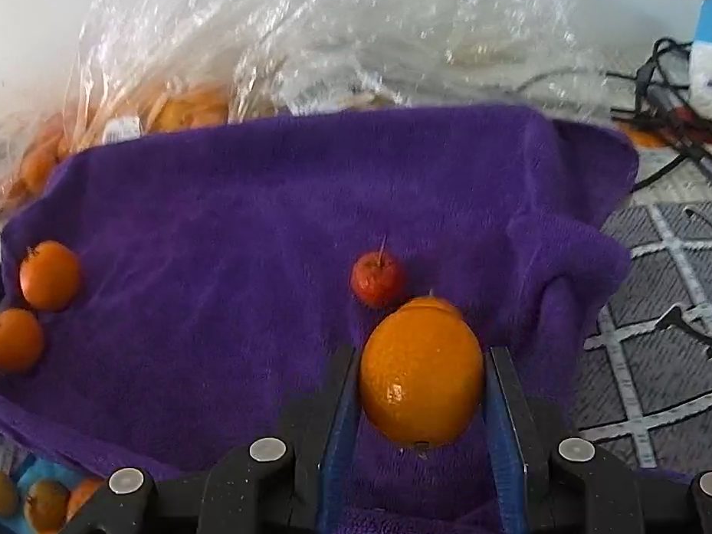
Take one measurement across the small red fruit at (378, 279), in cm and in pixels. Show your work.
Actual size: about 2.2 cm
Opposite edges: (352, 288), (403, 271)
Size in the image = sqrt((403 - 352)^2 + (288 - 271)^2) = 54 px
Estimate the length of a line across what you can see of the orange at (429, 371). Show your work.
Actual size: about 2.8 cm
Opposite edges: (360, 371), (483, 371)
Size in the image = 483 - 360 = 123 px
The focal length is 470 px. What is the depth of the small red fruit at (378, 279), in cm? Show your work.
Distance from the camera = focal length * actual size / size in the image = 470 * 2.2 / 54 = 19.1 cm
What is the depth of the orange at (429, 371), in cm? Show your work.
Distance from the camera = focal length * actual size / size in the image = 470 * 2.8 / 123 = 10.7 cm
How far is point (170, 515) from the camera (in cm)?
6.0
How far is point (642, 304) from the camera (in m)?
0.180
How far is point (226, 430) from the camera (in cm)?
16.3
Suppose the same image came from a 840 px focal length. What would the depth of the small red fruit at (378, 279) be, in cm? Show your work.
Distance from the camera = focal length * actual size / size in the image = 840 * 2.2 / 54 = 34.2 cm
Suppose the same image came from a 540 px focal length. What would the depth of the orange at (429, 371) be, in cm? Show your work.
Distance from the camera = focal length * actual size / size in the image = 540 * 2.8 / 123 = 12.3 cm
